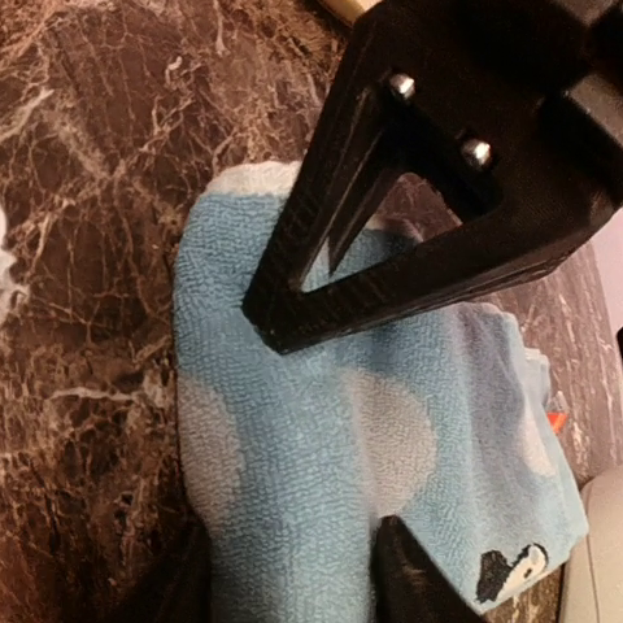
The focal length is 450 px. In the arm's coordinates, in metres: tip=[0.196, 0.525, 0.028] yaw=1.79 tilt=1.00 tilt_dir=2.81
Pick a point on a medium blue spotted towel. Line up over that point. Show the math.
Medium blue spotted towel: pixel (412, 418)
Going straight down, the gripper lands at: (293, 538)
Error right in the picture ≈ 0.041 m
Error up in the picture ≈ 0.031 m
Picture right, in the arm's axes = (cos(yaw), sin(yaw)) = (cos(1.79), sin(1.79)) = (-0.217, 0.976)
Picture up, in the arm's axes = (-sin(yaw), cos(yaw)) = (-0.976, -0.217)
Move = error right * picture right + error up * picture up = 0.041 * (-0.217, 0.976) + 0.031 * (-0.976, -0.217) = (-0.039, 0.033) m
Goal = tip + move = (0.196, 0.525) + (-0.039, 0.033) = (0.157, 0.558) m
Length of the move = sqrt((-0.039)^2 + 0.033^2) = 0.051 m
Lined up before moving (within 0.02 m)? 0.051 >= 0.02, so no
